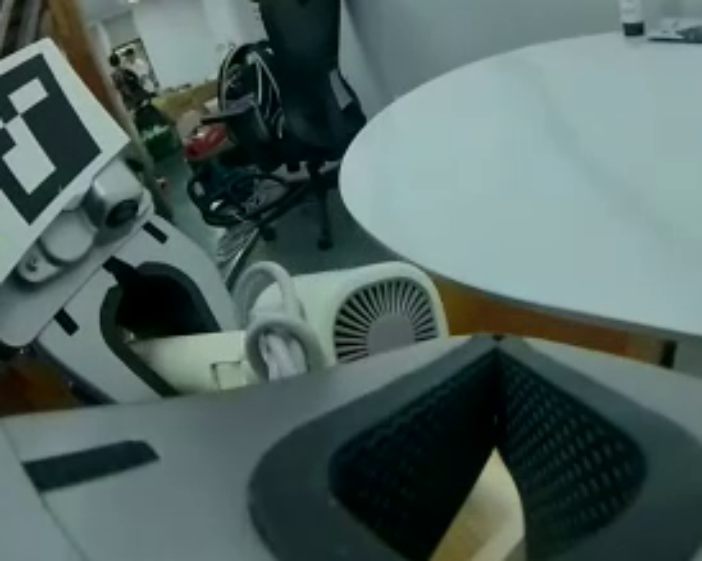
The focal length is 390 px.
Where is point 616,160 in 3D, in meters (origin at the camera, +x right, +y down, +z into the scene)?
(0.174, -0.073, 0.210)

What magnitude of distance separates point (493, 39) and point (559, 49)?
44.6 cm

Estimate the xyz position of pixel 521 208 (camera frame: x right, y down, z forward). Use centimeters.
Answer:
(10.1, -4.0, 21.8)

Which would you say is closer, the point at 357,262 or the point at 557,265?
the point at 557,265

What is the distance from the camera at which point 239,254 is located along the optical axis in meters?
1.800

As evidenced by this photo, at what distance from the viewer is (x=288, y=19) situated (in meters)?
1.162

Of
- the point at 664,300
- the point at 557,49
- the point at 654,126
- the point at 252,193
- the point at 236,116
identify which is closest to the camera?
the point at 664,300

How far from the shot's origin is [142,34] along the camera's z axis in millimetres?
3728

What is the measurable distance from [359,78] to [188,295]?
1671mm

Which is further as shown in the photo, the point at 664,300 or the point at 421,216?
the point at 421,216

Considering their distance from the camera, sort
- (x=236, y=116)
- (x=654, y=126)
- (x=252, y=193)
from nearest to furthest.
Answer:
(x=654, y=126), (x=236, y=116), (x=252, y=193)

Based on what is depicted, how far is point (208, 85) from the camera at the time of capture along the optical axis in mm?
4379

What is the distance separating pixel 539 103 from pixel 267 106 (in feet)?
4.141

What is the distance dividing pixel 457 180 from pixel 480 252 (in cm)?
8.5

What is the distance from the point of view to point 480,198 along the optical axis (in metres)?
0.241

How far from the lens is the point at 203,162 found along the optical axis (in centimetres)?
208.7

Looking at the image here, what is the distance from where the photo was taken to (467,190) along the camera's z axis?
0.834 ft

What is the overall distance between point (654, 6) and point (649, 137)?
18.20 inches

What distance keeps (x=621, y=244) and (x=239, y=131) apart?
4.809 ft

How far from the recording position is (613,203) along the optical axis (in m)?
0.185

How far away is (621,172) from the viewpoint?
19.9cm

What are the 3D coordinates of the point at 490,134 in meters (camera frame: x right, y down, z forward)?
(0.116, -0.123, 0.303)

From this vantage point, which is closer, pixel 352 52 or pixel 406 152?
pixel 406 152
